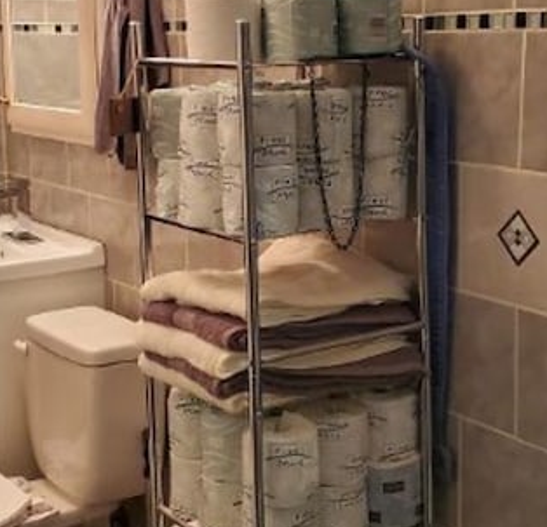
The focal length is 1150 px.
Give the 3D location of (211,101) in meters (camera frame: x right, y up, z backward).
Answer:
(-0.09, 0.24, -1.73)

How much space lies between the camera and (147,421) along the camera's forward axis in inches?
89.3

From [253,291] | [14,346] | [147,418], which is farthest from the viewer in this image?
[14,346]

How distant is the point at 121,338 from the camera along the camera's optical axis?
2477 mm

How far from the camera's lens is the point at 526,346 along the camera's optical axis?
169 cm

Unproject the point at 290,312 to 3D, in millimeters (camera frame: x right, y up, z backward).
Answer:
(25, -73, -1747)

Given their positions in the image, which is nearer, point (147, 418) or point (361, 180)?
point (361, 180)

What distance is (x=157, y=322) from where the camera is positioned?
6.22 ft

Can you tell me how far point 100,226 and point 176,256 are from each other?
0.38 m

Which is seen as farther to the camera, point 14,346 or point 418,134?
point 14,346

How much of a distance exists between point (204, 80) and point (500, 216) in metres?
0.85

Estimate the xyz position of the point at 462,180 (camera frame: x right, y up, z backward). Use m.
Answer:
(0.29, 0.13, -1.75)

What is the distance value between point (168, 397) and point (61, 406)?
509mm

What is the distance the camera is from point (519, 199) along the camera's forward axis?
166cm

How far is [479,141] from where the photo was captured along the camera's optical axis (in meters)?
1.71

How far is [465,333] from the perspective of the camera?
1.79m

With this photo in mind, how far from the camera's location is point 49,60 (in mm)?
2917

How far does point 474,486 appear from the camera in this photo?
1.82 meters

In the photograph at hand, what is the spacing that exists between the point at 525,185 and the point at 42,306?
1.44 metres

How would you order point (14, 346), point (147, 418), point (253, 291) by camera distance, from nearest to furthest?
point (253, 291) → point (147, 418) → point (14, 346)

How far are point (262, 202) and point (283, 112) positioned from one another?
0.14 meters

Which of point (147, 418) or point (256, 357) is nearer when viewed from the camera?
point (256, 357)

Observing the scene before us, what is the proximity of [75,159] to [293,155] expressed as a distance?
127cm
